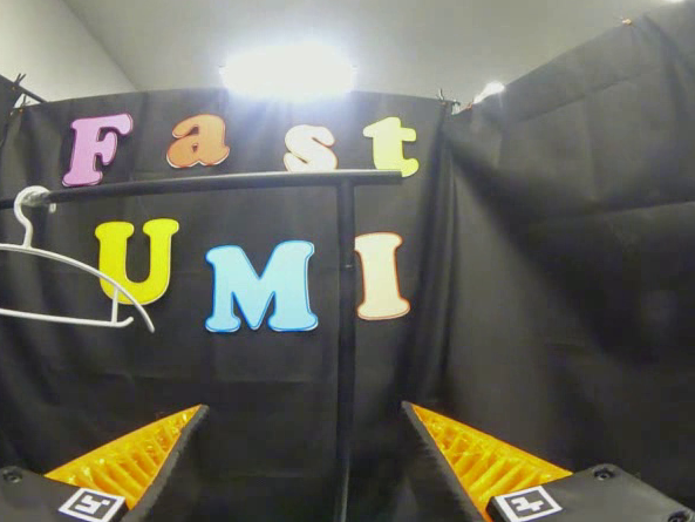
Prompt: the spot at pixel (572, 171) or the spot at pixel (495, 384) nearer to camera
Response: the spot at pixel (572, 171)

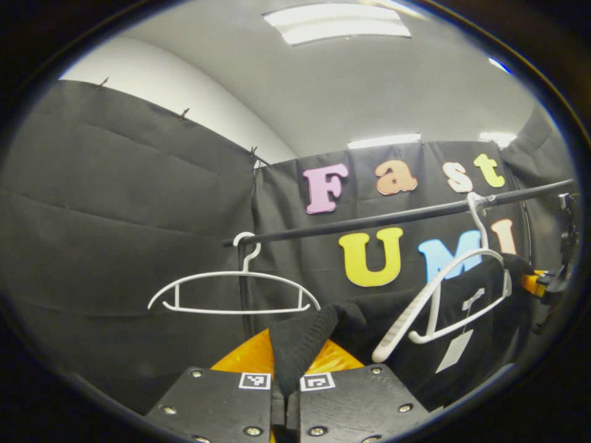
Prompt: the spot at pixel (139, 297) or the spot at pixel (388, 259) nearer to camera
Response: the spot at pixel (139, 297)

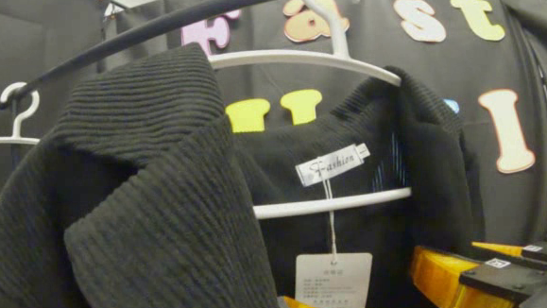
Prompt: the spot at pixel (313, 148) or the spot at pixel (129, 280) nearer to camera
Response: the spot at pixel (129, 280)

